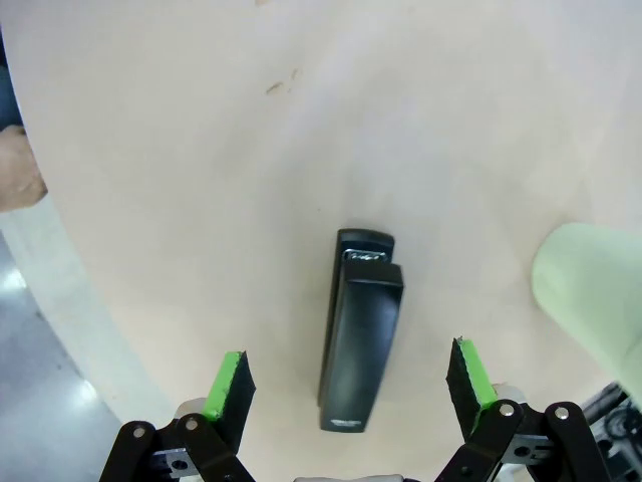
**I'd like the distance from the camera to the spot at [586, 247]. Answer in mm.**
164 millimetres

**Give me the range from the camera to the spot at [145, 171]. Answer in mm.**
195 millimetres

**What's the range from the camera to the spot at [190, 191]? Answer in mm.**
199 millimetres

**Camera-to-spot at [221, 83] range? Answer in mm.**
183 millimetres

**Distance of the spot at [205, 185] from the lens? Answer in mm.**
198 millimetres

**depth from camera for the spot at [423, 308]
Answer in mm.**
218 millimetres

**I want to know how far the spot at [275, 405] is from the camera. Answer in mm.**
236 millimetres

